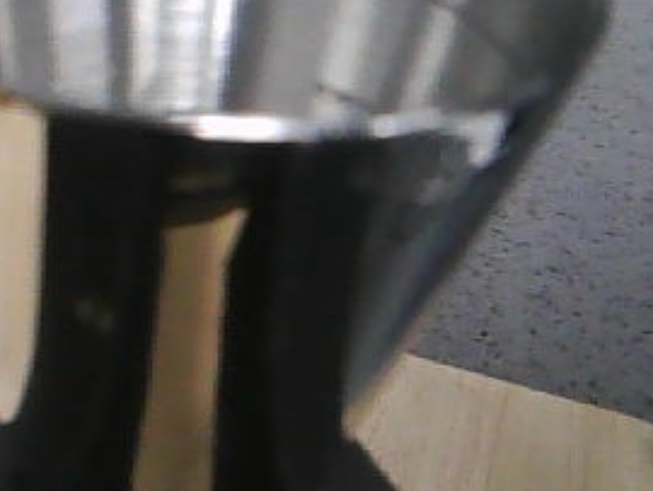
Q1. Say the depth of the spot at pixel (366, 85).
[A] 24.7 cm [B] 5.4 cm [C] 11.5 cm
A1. [C] 11.5 cm

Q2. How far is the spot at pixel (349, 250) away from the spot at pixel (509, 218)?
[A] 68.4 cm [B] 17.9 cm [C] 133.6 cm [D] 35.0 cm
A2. [D] 35.0 cm

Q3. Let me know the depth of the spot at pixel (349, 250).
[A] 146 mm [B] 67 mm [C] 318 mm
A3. [B] 67 mm

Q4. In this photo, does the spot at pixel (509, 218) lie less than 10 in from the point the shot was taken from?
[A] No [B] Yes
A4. [A] No

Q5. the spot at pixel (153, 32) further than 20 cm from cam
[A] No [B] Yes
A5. [A] No

